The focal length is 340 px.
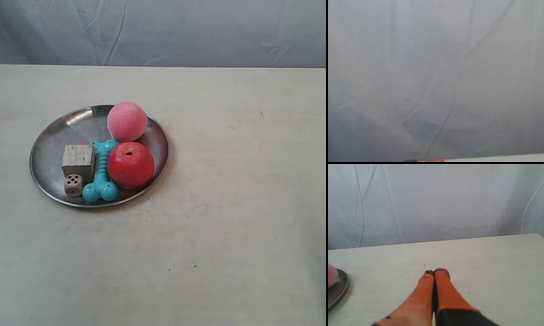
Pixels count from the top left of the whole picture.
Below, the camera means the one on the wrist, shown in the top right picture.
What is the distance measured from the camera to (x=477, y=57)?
76.3cm

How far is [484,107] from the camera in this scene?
2.688ft

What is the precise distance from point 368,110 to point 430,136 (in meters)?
0.166

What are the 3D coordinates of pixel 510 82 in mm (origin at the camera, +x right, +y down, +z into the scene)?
(171, 4, 802)

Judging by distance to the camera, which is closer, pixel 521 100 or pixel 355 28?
pixel 355 28

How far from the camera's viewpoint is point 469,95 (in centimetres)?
79.9

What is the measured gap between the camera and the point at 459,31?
73.2cm

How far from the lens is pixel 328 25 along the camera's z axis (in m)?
0.679

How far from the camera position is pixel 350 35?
0.694 m

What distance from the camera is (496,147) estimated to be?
34.21 inches

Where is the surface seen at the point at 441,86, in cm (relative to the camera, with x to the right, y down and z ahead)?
(1.3, 1.2, 77.8)

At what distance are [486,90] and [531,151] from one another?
0.730 ft

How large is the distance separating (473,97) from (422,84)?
12.5cm

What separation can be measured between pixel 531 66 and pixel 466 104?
16.9 centimetres

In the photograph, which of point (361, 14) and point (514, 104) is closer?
point (361, 14)

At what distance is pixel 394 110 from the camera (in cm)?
78.1

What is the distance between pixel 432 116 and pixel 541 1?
34.2 cm

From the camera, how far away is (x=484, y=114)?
826mm

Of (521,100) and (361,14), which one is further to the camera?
(521,100)

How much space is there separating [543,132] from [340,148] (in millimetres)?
498

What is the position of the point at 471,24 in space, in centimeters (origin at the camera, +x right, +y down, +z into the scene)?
(7.3, -11.7, 73.0)
